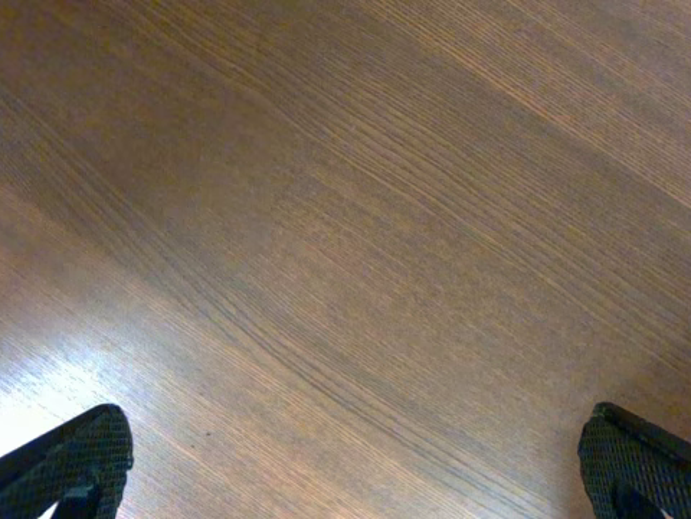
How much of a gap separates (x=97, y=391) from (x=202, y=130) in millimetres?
233

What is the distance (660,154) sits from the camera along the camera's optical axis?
33.2 cm

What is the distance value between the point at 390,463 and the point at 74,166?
35.4 cm

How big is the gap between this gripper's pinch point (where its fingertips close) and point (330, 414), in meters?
0.287

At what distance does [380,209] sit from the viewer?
0.361 metres

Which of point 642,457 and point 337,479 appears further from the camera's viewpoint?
point 337,479

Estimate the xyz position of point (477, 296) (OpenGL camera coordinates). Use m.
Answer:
(0.100, -0.028, -0.352)

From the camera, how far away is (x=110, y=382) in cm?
39.4

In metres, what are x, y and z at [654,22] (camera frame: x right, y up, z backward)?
(0.228, 0.175, -0.332)

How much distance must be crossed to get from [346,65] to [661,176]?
0.251 m

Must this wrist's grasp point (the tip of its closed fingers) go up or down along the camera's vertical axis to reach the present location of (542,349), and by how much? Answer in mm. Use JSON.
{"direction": "down", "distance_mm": 34}

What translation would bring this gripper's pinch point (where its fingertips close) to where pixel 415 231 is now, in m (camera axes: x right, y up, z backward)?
(0.051, 0.056, -0.263)

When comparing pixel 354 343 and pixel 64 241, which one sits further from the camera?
pixel 64 241

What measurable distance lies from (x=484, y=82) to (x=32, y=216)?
0.385 metres

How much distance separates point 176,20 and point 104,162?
129 mm

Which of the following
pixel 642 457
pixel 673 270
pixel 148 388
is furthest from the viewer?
pixel 148 388

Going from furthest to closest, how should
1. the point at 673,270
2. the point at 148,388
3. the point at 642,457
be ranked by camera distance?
1. the point at 148,388
2. the point at 673,270
3. the point at 642,457

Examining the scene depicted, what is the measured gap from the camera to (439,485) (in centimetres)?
35.7

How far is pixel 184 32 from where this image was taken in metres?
0.382

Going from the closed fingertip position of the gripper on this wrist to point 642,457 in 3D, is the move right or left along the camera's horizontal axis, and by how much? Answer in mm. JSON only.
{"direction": "right", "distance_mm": 45}

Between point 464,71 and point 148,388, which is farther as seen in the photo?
point 148,388

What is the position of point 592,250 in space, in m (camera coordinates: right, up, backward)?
(0.184, 0.007, -0.340)

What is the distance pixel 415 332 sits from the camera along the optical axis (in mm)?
358

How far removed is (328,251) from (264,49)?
0.168 m

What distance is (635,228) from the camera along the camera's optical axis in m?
0.335

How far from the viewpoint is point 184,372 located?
38.5cm

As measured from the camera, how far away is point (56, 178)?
1.308 ft
